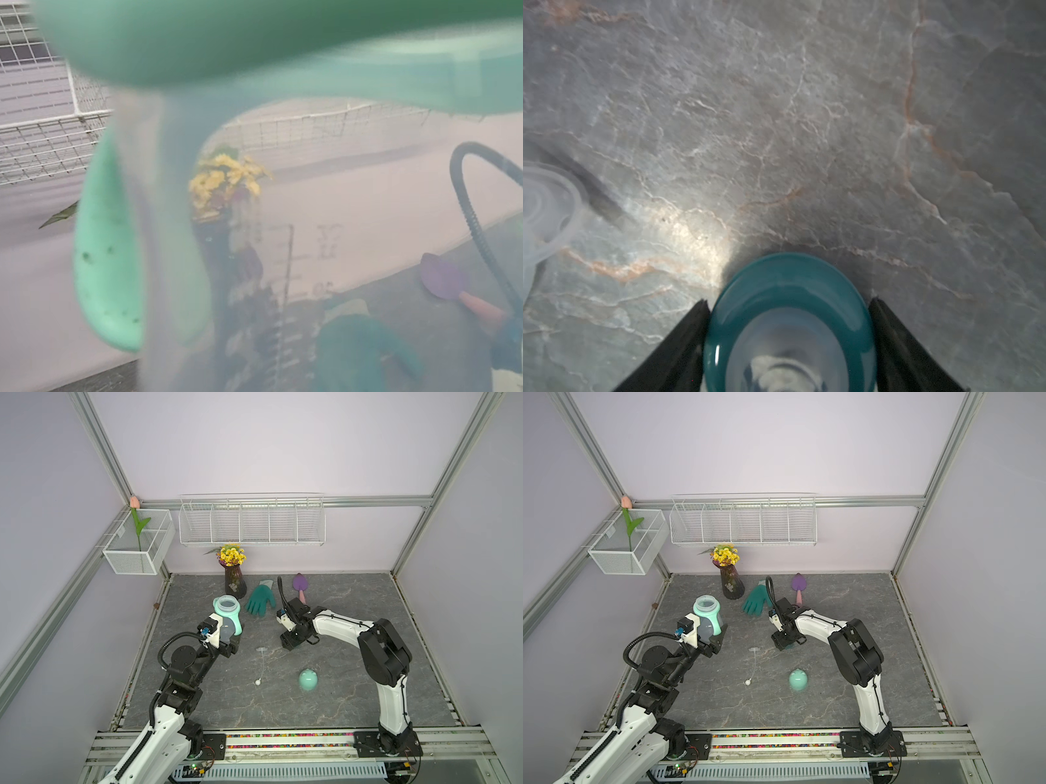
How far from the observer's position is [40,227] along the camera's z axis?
0.571 m

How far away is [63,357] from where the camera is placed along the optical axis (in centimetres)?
61.4

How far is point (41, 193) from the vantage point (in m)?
0.559

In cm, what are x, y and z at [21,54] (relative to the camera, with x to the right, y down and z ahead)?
(-23.4, -13.7, 52.2)

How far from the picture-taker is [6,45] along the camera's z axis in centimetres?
51.4

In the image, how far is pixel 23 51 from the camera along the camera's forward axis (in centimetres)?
52.1

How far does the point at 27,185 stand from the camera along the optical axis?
0.555 metres

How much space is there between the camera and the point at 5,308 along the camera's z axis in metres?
0.588

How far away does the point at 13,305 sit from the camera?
0.589 m

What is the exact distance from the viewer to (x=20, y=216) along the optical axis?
56.4 centimetres

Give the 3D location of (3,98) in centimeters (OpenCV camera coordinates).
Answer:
(-25.7, -9.6, 53.8)

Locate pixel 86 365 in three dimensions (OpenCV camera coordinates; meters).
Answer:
(-0.210, 0.204, 0.612)
